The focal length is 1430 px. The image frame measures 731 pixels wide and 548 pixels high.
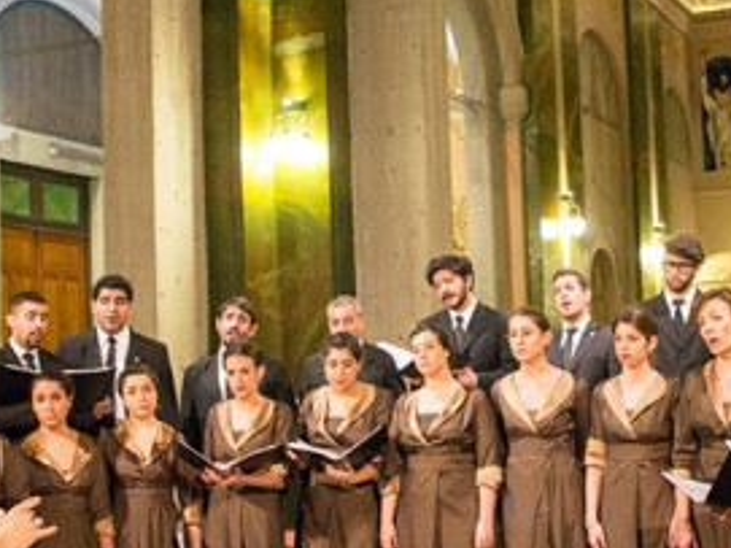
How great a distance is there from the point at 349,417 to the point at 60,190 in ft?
34.4

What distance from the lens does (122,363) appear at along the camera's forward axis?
22.5 feet

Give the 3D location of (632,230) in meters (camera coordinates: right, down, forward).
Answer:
(3.22, -0.52, 17.17)

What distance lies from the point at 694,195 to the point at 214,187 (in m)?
12.8

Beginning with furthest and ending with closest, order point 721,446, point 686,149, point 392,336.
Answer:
1. point 686,149
2. point 392,336
3. point 721,446

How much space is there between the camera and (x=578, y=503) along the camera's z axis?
19.2ft

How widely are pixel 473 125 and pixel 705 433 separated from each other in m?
8.54

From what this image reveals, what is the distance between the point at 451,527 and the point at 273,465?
0.81 metres

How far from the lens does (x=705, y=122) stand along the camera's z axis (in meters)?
21.1

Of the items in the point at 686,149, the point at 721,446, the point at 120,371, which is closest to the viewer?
the point at 721,446

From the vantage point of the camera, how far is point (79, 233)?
1625 centimetres

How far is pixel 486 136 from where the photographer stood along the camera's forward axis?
13.6 metres

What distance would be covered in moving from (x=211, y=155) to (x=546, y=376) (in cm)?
427

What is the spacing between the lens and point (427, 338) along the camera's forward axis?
6.03m

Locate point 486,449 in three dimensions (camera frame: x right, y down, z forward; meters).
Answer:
(0.51, 0.74, 5.97)

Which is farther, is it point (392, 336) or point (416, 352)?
point (392, 336)

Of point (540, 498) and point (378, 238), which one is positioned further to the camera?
point (378, 238)

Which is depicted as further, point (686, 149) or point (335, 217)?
point (686, 149)

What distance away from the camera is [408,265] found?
30.9ft

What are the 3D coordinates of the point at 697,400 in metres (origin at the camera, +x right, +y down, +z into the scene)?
(1.28, 0.49, 5.44)

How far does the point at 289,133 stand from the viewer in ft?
32.0

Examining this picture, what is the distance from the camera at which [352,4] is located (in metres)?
9.88

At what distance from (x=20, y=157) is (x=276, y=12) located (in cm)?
595
